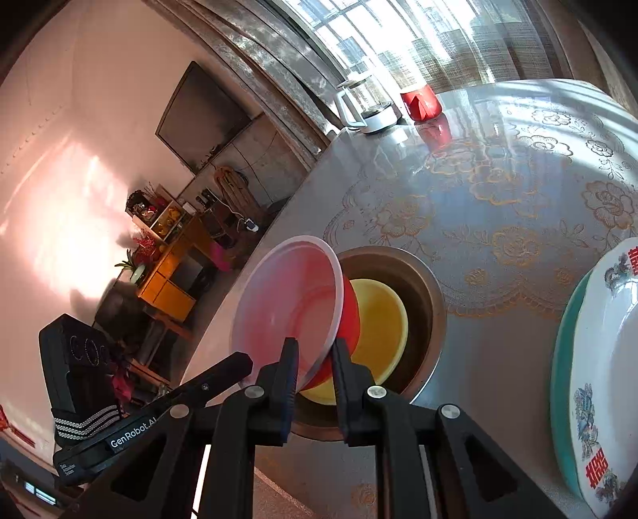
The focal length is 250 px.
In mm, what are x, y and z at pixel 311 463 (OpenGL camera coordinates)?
(-2, -169, -178)

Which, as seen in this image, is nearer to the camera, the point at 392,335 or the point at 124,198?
the point at 392,335

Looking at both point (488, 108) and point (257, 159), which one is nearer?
point (488, 108)

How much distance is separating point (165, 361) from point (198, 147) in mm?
2281

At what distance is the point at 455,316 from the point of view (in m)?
0.187

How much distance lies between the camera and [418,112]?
43.8 cm

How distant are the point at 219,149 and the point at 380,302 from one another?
6.067ft

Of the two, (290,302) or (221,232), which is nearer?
(290,302)

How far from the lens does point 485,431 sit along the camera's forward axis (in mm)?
116

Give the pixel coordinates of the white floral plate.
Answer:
(598,399)

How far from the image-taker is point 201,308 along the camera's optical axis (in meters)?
2.507

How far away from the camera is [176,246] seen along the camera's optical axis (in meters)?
2.401

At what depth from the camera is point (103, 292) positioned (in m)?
2.082

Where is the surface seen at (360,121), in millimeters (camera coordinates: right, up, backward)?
(124, 416, -544)

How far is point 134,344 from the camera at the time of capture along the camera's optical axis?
2185 mm

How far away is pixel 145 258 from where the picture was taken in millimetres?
2380

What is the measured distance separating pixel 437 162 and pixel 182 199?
281.8cm

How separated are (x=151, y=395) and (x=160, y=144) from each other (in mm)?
2612
